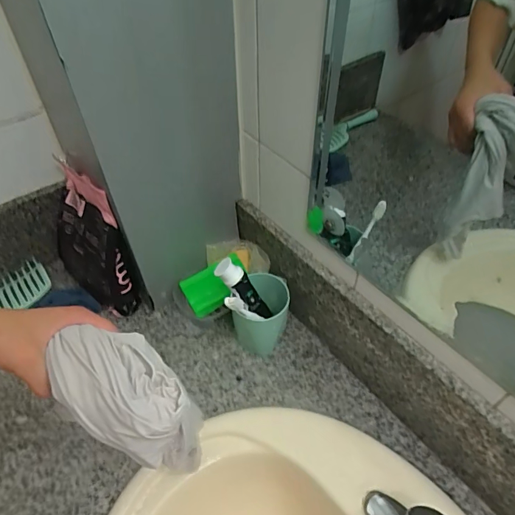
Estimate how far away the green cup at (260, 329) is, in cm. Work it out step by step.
Endpoints: (261, 272), (262, 356)
Physical size ≈ 12.7 cm
Size in pixels = √((262 - 261)² + (356 - 272)²) = 84 px
Focal length ≈ 410 px
Distance from the camera = focal length × physical size / size in pixels = 410 × 12.7 / 84 = 62.0 cm
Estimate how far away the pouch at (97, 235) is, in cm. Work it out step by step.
Endpoints: (53, 155), (121, 316)
Physical size ≈ 28.0 cm
Size in pixels = √((121 - 53)² + (316 - 155)²) = 175 px
Distance from the camera = focal length × physical size / size in pixels = 410 × 28.0 / 175 = 65.6 cm
